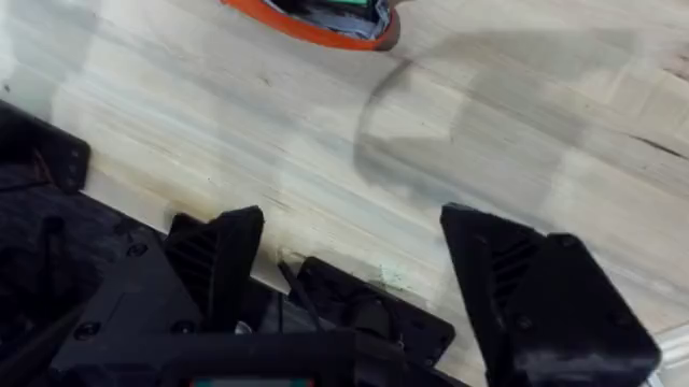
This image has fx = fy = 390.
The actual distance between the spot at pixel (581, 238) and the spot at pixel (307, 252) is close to 30.1 cm.
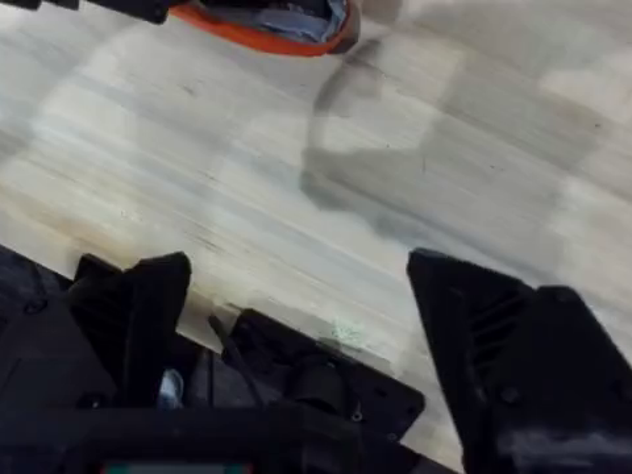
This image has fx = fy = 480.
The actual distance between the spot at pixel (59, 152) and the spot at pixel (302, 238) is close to 23.9 cm.
